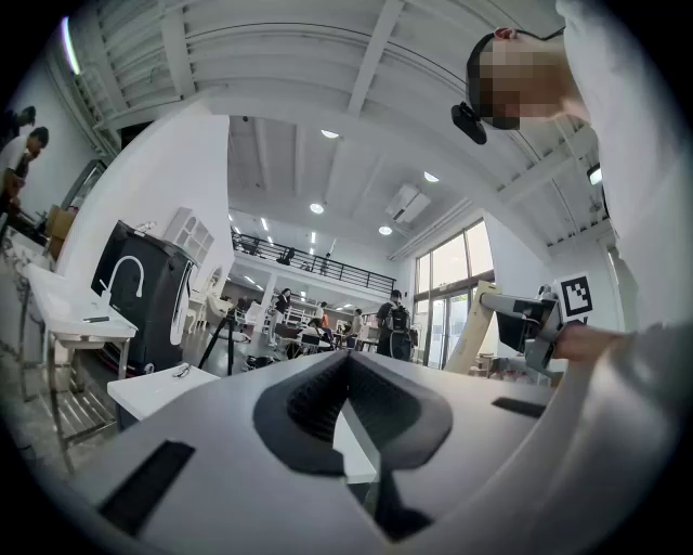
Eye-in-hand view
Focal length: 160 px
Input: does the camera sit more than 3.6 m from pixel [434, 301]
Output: Yes.
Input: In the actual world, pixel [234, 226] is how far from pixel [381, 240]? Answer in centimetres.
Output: About 787.3 cm.
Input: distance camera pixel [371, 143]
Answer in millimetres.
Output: About 1187 mm.
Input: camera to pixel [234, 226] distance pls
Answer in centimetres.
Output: About 780.4 cm.
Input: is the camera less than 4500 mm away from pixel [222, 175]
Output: Yes.
